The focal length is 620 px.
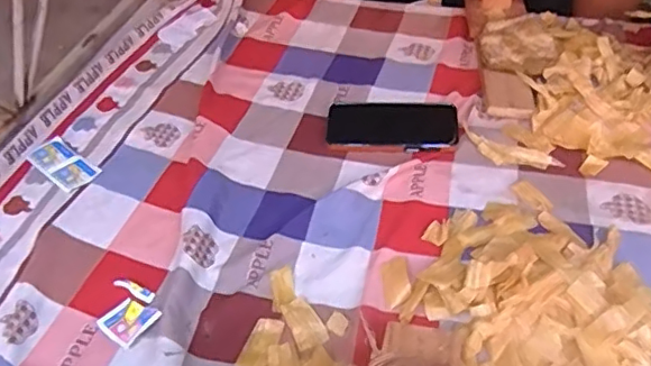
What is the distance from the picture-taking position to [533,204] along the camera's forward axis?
0.673 metres

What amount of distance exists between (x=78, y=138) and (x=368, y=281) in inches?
16.80

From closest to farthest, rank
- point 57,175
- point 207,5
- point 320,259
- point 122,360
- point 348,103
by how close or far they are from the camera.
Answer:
1. point 122,360
2. point 320,259
3. point 57,175
4. point 348,103
5. point 207,5

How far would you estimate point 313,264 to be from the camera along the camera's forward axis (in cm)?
64.2

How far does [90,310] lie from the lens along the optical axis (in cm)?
61.1

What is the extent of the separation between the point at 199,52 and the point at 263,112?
183 millimetres

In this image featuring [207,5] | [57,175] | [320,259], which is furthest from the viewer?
[207,5]

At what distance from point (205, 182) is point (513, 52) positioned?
42.9 cm

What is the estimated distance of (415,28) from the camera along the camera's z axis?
94.4 centimetres

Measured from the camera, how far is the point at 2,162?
2.415 feet

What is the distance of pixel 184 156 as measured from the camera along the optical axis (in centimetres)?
75.3

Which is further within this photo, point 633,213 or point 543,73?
point 543,73

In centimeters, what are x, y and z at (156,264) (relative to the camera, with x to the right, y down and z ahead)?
(-17.3, 8.3, 64.7)

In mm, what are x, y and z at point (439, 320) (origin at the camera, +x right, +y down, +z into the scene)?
(107, 129, 583)

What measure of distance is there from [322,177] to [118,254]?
0.238 metres

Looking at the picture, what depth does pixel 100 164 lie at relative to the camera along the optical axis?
29.84 inches

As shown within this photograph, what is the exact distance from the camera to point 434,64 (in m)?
0.876

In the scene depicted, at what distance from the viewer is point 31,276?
635 mm

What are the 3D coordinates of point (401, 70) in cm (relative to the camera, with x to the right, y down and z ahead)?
(10.7, -15.9, 87.4)

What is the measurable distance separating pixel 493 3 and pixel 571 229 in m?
0.404

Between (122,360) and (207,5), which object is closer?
(122,360)

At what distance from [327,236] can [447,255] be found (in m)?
0.129
